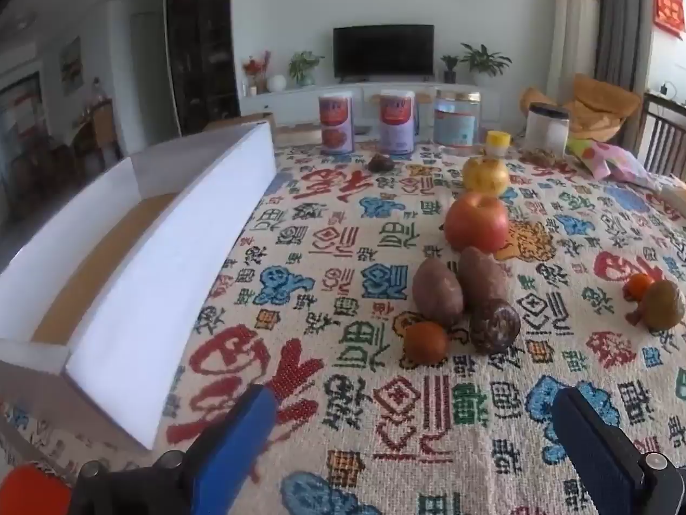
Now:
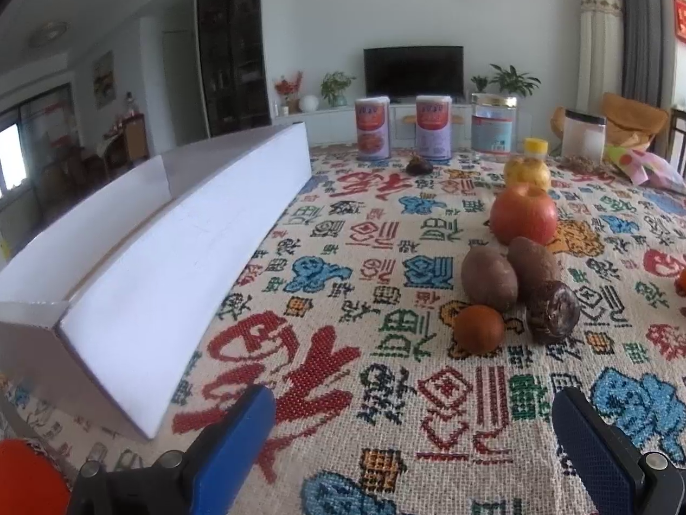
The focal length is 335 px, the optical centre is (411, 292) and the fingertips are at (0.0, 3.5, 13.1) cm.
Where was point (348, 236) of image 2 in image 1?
[311, 243]
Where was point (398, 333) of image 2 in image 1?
[356, 344]
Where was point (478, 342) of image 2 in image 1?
[424, 356]
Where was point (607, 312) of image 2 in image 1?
[550, 321]
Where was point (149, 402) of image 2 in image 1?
[144, 417]
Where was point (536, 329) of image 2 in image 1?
[477, 343]
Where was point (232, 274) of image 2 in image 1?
[206, 288]
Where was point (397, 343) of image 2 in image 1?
[355, 354]
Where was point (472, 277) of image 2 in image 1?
[421, 293]
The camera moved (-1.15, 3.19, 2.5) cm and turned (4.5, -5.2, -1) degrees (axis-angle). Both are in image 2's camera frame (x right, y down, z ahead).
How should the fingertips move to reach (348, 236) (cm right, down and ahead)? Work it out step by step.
Same point in image 1: (311, 243)
Lens distortion: small
With the camera's turn undone = (311, 243) rotated by (-4.5, 5.2, 1) degrees = (345, 269)
Shift in y = 269 - 236 = 33 px
Pixels from centre = 269 - 292 = -23 px
Depth = (focal length * move down - pixels from centre * move ahead) / shift = (335 * 3.19 - (-23) * 2.5) / 33 = (1068.65 - (-57.5)) / 33 = 1126.15 / 33 = 34.1 cm
Right of the camera: about -6.6 cm
Down from the camera: about -5.9 cm
From the fingertips = (right, down, depth) - fingertips = (-6.6, -5.9, 34.1) - (0.0, 3.5, 13.1) = (-6.6, -9.4, 21.0) cm
Between the fingers? no
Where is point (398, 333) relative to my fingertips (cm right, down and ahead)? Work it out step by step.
Same point in image 1: (356, 344)
Lens distortion: small
With the camera's turn undone = (356, 344) rotated by (-4.5, 5.2, 1) degrees = (385, 370)
Shift in y = 370 - 333 = 37 px
Pixels from centre = 370 - 292 = 78 px
Depth = (focal length * move down - pixels from centre * move ahead) / shift = (335 * 3.19 - 78 * 2.5) / 37 = (1068.65 - 195) / 37 = 873.65 / 37 = 23.6 cm
Right of the camera = (x - centre x) * depth / focal length = (398 - 411) * 23.6 / 335 = -0.9 cm
Down from the camera = (y - centre y) * depth / focal length = (333 - 292) * 23.6 / 335 = 2.9 cm
From the fingertips = (right, down, depth) - fingertips = (-0.9, 2.9, 23.6) - (0.0, 3.5, 13.1) = (-0.9, -0.6, 10.5) cm
Between the fingers? no
